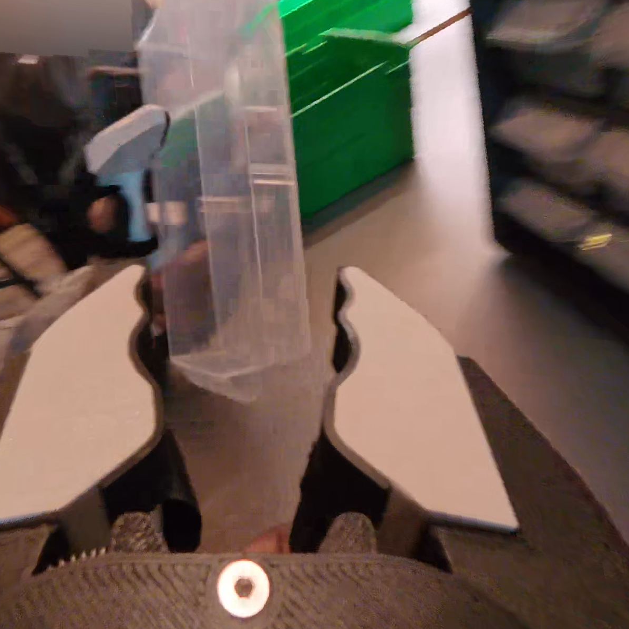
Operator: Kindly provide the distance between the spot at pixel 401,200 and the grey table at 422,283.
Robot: The Euclidean distance from the spot at pixel 401,200 to the grey table at 422,283 measures 11.1 cm.
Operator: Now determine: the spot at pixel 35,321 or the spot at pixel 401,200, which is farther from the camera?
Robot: For the spot at pixel 35,321 versus the spot at pixel 401,200, the deeper object is the spot at pixel 401,200.
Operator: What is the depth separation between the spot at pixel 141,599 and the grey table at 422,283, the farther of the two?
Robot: Seen from the camera, the grey table at 422,283 lies further off than the spot at pixel 141,599 by about 26.9 cm.
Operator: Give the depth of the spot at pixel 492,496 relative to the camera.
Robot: Measured from the camera, the spot at pixel 492,496 is 7.1 cm away.
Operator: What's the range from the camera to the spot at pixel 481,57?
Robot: The spot at pixel 481,57 is at a depth of 22.1 cm.
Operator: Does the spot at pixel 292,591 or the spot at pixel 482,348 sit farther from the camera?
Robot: As for the spot at pixel 292,591 and the spot at pixel 482,348, the farther away is the spot at pixel 482,348.
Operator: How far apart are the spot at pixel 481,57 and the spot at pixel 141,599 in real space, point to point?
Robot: The actual distance between the spot at pixel 481,57 and the spot at pixel 141,599 is close to 25.6 cm.
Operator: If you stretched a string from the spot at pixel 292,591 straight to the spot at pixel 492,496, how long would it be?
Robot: Between the spot at pixel 292,591 and the spot at pixel 492,496, the distance is 3.5 cm.
